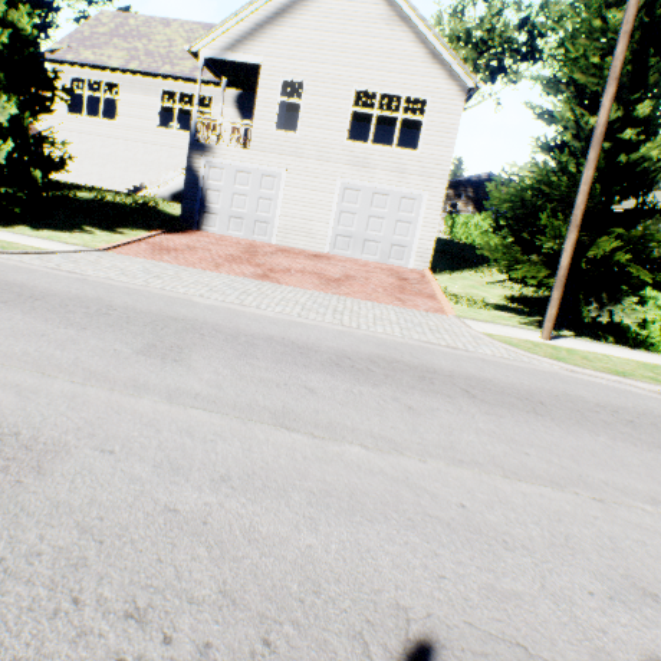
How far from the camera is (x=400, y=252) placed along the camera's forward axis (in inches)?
707

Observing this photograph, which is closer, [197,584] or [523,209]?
[197,584]

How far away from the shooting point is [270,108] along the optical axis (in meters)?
16.8

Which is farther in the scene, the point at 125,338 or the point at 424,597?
the point at 125,338

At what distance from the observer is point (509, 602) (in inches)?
127

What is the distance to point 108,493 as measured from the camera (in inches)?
132

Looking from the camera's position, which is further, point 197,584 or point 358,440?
point 358,440

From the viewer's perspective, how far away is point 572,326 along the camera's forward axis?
562 inches

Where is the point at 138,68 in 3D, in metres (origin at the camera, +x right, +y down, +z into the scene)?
(-9.69, -13.24, 21.24)

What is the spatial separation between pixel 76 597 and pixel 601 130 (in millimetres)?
11787

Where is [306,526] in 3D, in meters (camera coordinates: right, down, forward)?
(-0.19, 1.39, 3.49)

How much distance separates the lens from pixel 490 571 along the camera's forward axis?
3472 millimetres

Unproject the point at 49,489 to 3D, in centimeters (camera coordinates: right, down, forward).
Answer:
(-200, 111, 326)

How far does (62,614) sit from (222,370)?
361cm

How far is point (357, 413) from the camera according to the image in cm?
549

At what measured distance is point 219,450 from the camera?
13.7ft

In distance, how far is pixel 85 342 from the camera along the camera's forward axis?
5.91m

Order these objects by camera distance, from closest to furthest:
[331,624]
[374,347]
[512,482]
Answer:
[331,624] → [512,482] → [374,347]

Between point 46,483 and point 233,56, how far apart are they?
17613mm

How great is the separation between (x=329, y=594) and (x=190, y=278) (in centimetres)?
906

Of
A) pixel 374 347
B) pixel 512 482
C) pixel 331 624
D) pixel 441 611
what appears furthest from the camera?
pixel 374 347

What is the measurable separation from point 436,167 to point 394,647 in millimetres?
16710

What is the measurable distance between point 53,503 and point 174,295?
645cm
